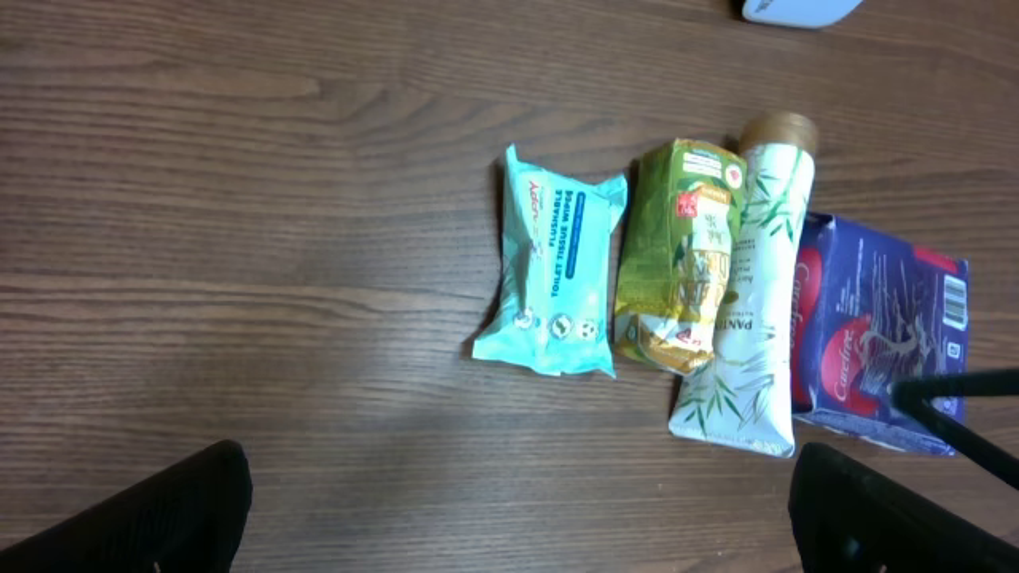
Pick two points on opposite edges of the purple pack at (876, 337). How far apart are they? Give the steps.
Physical size ≈ 12.4 cm
Endpoints: (863, 437), (891, 237)
Size in pixels = √((891 - 863)² + (437 - 237)²) = 202 px
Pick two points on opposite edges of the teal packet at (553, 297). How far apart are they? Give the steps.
Physical size ≈ 11.0 cm
Endpoints: (541, 373), (574, 180)
Size in pixels = √((574 - 541)² + (373 - 180)²) = 196 px
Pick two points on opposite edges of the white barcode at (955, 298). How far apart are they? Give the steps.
Physical size ≈ 3.2 cm
Endpoints: (955, 277), (955, 327)
Size in pixels = 327 - 277 = 50 px
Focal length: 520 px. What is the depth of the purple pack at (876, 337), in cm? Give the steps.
Distance from the camera = focal length · physical size / size in pixels = 520 · 12.4 / 202 = 31.9 cm
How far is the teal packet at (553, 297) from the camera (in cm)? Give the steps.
Distance from the camera = focal length · physical size / size in pixels = 520 · 11.0 / 196 = 29.2 cm
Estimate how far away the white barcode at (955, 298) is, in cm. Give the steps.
Distance from the camera = focal length · physical size / size in pixels = 520 · 3.2 / 50 = 33.3 cm
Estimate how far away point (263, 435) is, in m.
0.27
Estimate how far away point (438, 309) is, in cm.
30.1
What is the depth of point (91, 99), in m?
0.27
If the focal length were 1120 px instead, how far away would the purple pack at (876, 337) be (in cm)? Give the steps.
Distance from the camera = focal length · physical size / size in pixels = 1120 · 12.4 / 202 = 68.8 cm
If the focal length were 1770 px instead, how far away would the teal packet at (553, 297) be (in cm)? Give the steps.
Distance from the camera = focal length · physical size / size in pixels = 1770 · 11.0 / 196 = 99.3 cm
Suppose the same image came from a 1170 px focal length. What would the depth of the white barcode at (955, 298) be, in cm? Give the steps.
Distance from the camera = focal length · physical size / size in pixels = 1170 · 3.2 / 50 = 74.9 cm
